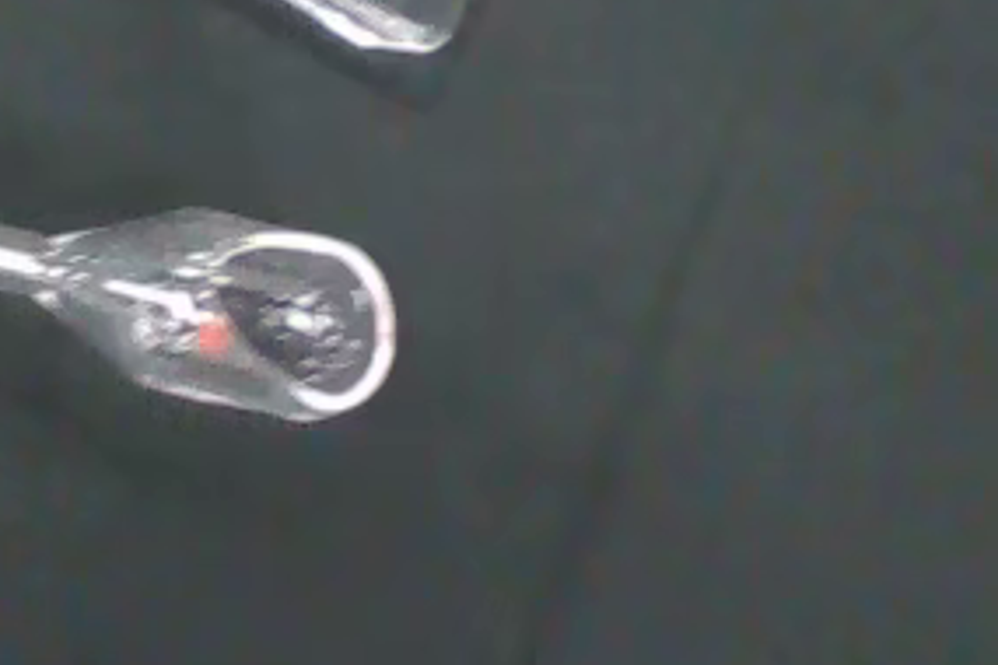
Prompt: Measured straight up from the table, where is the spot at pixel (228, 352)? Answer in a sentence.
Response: It's 1.6 cm up.

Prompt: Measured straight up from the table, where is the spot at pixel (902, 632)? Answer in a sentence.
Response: Its height is 0.0 cm.

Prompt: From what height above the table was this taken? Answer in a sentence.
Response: It's 40.3 cm up.

